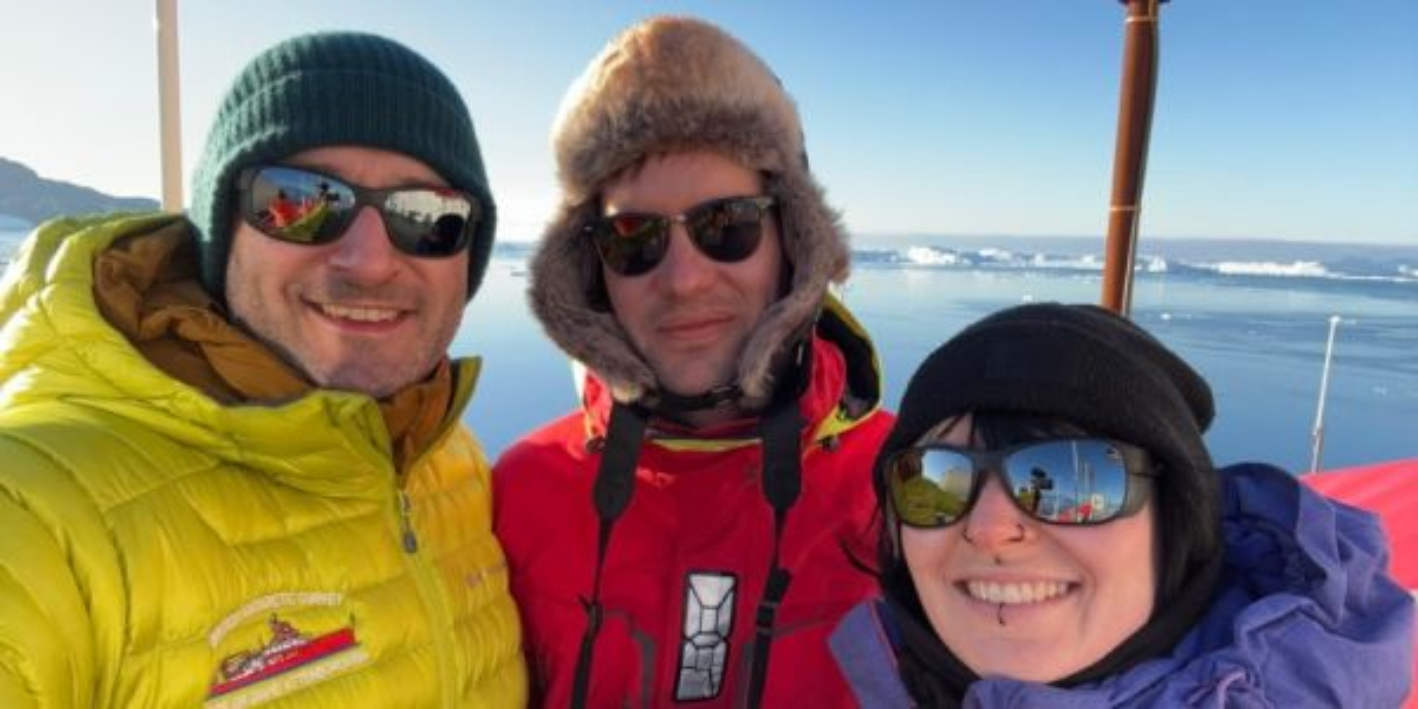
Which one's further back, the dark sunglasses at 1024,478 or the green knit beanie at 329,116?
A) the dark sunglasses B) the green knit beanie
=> B) the green knit beanie
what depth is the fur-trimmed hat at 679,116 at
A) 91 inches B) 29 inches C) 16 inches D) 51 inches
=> B) 29 inches
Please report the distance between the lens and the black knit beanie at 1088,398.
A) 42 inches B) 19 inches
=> B) 19 inches
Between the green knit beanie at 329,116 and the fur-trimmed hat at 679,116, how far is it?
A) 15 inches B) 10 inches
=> B) 10 inches
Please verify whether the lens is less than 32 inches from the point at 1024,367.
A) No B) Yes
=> B) Yes
